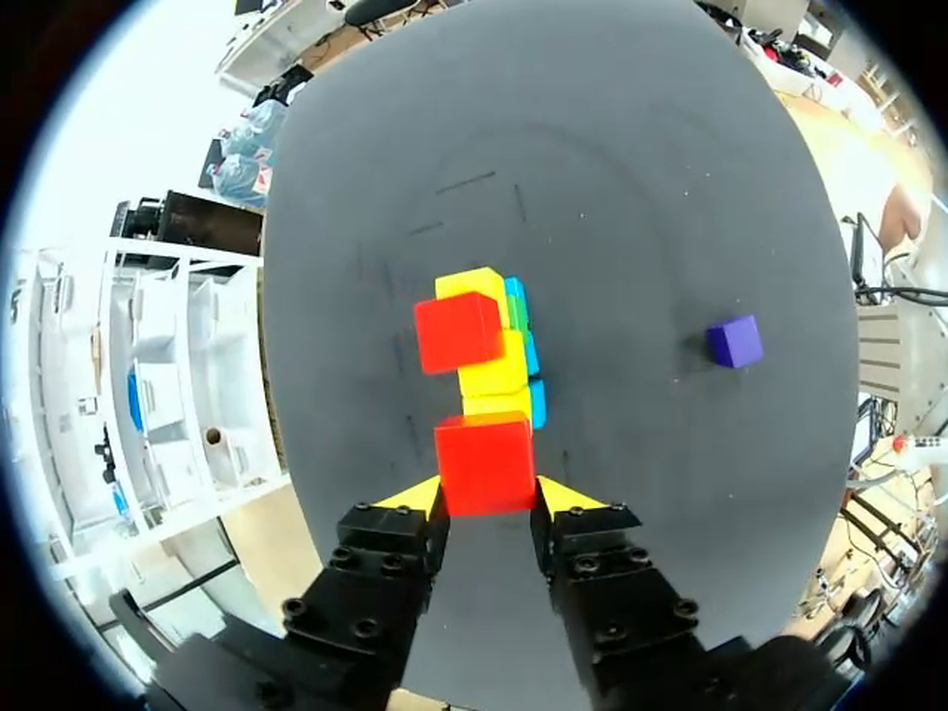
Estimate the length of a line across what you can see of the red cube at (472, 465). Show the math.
True size ~ 3.1 cm
Endpoints: (439, 468), (532, 460)
Size in pixels = sqrt((532 - 439)**2 + (468 - 460)**2) = 93 px
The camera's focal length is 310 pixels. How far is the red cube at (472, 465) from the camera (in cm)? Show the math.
Distance from the camera = focal length * true size / size in pixels = 310 * 3.1 / 93 = 10.3 cm
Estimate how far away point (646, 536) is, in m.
0.214
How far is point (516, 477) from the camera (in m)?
0.098
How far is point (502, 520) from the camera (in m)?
0.251
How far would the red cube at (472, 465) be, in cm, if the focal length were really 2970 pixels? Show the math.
Distance from the camera = focal length * true size / size in pixels = 2970 * 3.1 / 93 = 99.0 cm
